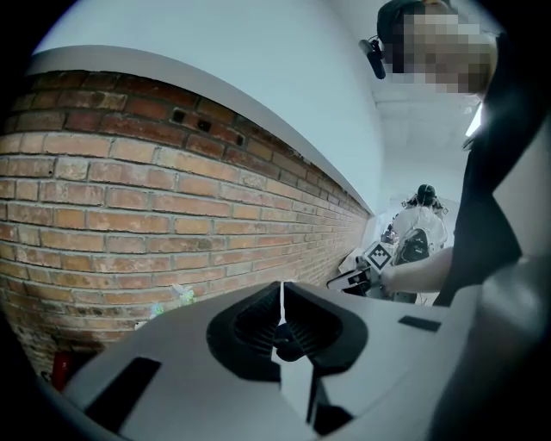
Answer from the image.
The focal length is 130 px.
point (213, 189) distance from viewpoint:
0.366 metres
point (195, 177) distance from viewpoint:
0.323 metres
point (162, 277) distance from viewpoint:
0.302 metres
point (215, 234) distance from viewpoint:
0.404 metres
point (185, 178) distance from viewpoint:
0.305 metres
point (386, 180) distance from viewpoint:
2.225 metres
